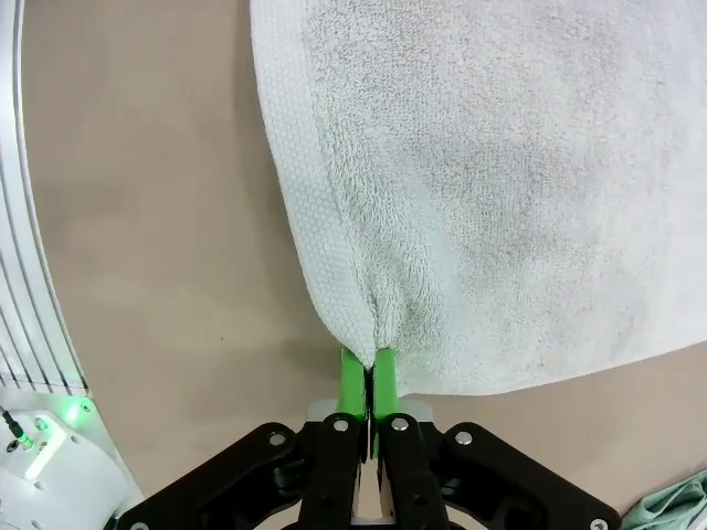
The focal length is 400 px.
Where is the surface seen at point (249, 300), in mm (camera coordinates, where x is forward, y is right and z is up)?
(157, -43, -11)

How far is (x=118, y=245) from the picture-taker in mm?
144

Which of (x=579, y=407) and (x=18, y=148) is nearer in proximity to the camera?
(x=579, y=407)

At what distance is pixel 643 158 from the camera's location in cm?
14.0

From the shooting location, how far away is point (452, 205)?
13.9 cm

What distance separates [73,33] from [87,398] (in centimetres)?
35.7

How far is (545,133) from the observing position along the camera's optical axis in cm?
13.5

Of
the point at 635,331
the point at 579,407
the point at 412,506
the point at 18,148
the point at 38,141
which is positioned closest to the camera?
the point at 412,506

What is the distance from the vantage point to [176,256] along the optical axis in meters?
0.148

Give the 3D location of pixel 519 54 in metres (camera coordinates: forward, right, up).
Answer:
(0.123, 0.060, 0.080)

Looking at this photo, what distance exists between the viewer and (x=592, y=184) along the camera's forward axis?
5.64 inches

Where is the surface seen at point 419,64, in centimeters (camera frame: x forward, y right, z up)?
(12.4, 2.2, 7.1)

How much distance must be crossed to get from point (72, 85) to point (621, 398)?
12.69 inches

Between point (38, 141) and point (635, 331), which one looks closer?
point (38, 141)

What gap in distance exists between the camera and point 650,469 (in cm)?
24.4

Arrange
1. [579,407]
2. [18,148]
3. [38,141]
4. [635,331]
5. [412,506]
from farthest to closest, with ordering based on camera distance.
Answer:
1. [18,148]
2. [579,407]
3. [635,331]
4. [38,141]
5. [412,506]

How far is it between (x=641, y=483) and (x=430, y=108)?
353mm

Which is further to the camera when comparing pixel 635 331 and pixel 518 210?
pixel 635 331

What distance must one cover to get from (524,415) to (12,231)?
43.0 centimetres

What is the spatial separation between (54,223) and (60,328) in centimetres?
24.5

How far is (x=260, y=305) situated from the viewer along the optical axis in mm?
158

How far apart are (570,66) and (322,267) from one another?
12.3cm

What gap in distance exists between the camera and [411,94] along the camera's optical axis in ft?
0.420
